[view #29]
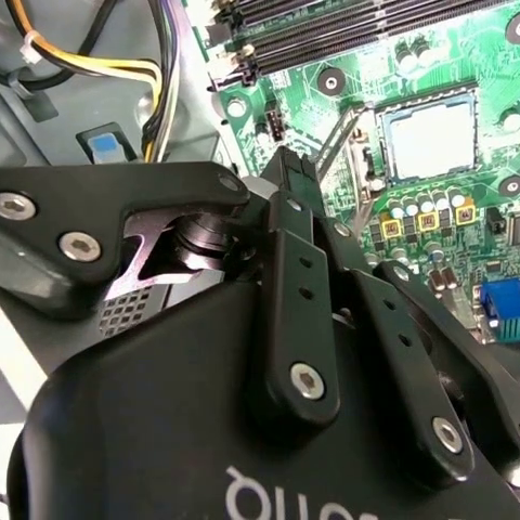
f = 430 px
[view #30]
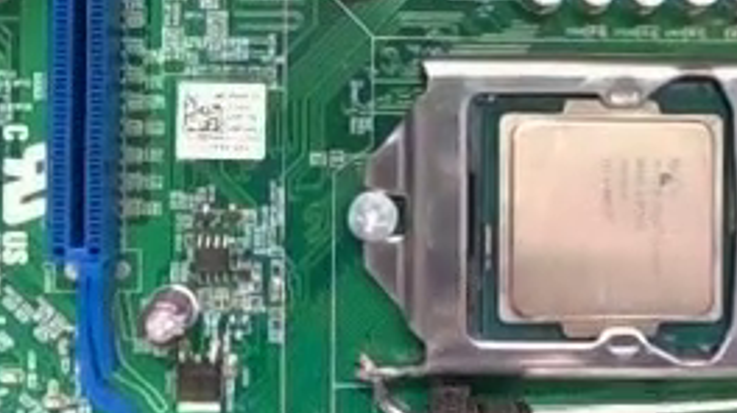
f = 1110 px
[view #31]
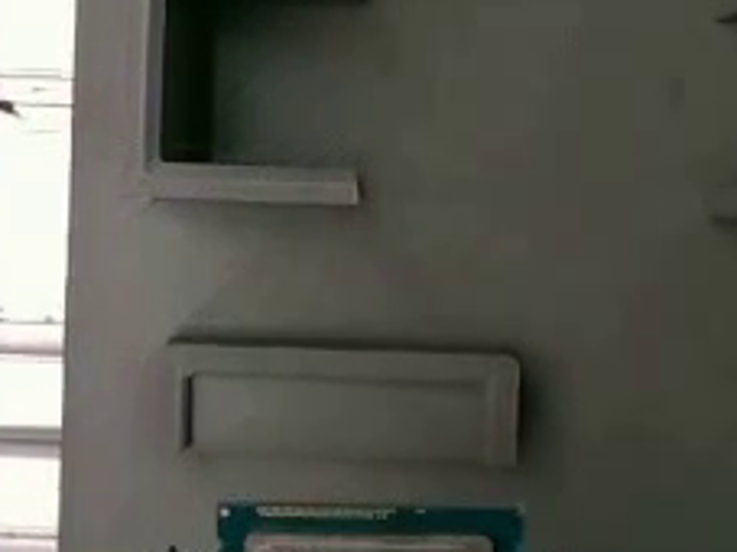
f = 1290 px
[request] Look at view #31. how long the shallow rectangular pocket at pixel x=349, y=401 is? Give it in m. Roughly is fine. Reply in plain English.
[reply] Along its longest axis, the shallow rectangular pocket at pixel x=349, y=401 measures 0.05 meters.
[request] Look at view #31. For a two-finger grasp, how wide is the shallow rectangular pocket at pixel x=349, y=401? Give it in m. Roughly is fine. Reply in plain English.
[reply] Edge to edge, the shallow rectangular pocket at pixel x=349, y=401 spans 0.02 meters.
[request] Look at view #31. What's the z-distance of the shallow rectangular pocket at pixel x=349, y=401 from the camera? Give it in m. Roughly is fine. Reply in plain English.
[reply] The camera sees the shallow rectangular pocket at pixel x=349, y=401 at a depth of 0.21 meters.
